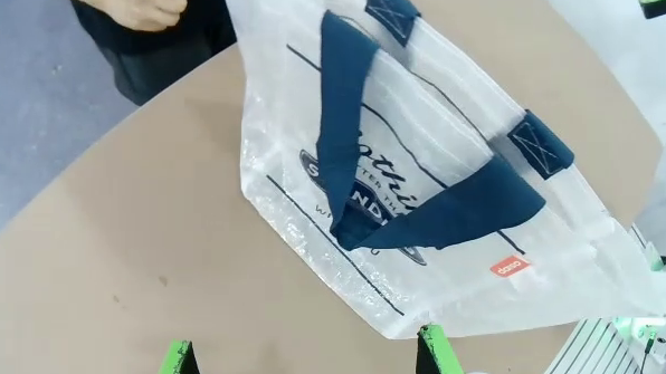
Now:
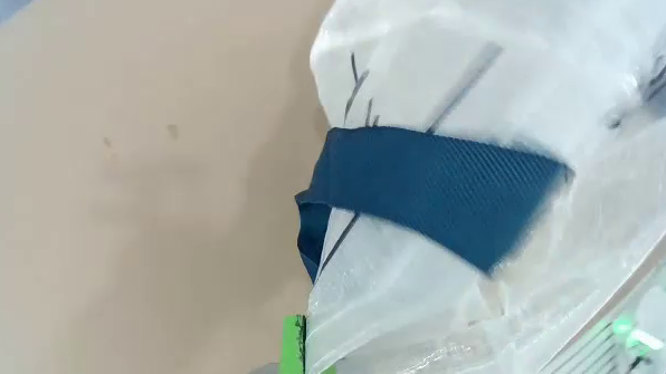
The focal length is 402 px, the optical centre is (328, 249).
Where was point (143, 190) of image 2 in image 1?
[152, 330]
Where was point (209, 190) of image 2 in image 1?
[203, 318]
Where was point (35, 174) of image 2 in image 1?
[64, 334]
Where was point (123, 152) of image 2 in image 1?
[130, 304]
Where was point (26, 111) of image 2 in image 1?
[46, 285]
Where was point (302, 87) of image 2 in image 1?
[253, 219]
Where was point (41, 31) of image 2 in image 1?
[43, 220]
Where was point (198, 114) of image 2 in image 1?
[180, 262]
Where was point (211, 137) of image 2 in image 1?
[195, 277]
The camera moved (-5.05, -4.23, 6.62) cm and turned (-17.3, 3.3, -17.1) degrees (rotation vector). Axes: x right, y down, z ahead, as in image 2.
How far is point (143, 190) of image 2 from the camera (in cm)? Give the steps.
Same point in image 1: (152, 330)
Lens distortion: too large to triangulate
Depth ≈ 31.7 cm
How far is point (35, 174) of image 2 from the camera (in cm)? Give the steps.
Same point in image 1: (64, 334)
Lens distortion: too large to triangulate
Depth ≈ 29.1 cm
